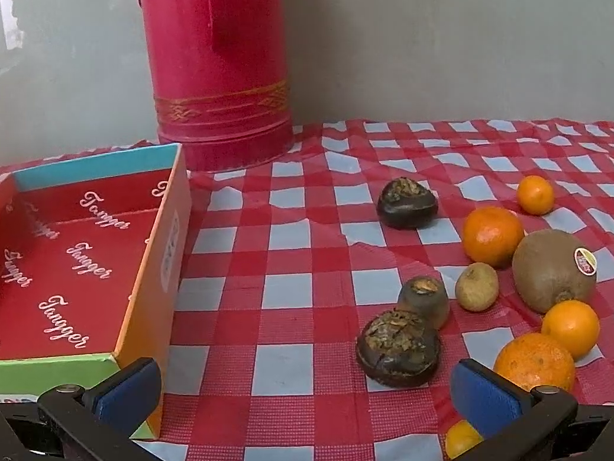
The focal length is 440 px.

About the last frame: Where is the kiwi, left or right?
right
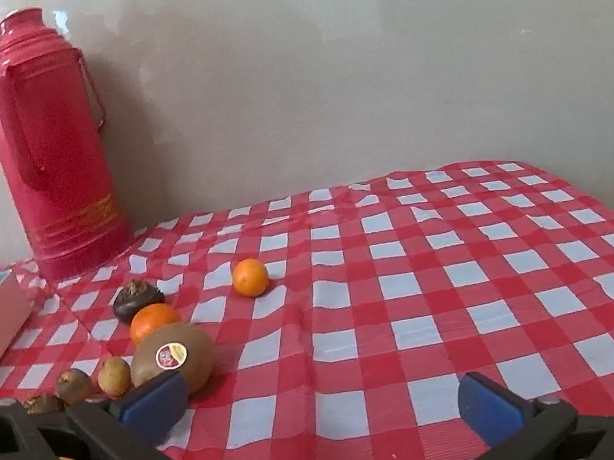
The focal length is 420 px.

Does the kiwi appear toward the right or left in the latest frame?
left
